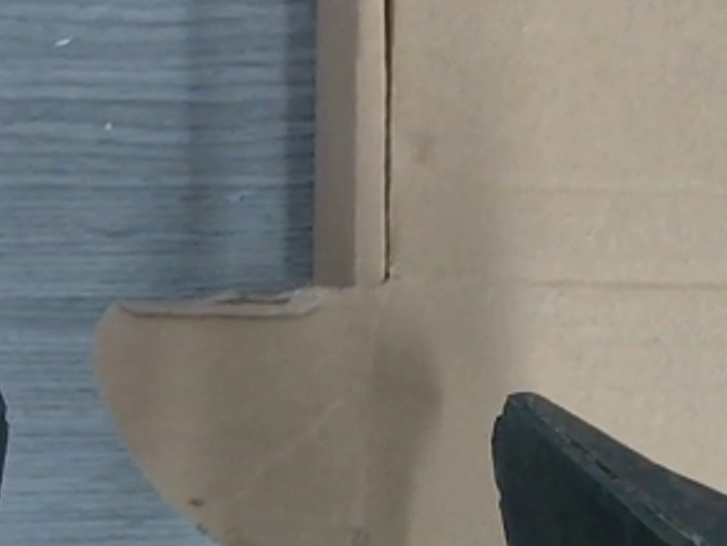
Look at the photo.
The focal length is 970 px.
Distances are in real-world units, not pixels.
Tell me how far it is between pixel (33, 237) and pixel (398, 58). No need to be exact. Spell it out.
Ten centimetres.

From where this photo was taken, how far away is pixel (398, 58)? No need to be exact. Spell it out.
Seventeen centimetres.

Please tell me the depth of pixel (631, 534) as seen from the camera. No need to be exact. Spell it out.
Ten centimetres.

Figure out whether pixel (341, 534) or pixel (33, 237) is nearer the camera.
Pixel (341, 534).

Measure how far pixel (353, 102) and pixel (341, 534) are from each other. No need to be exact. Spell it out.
Seven centimetres.

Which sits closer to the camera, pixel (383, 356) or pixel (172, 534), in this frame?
Pixel (383, 356).

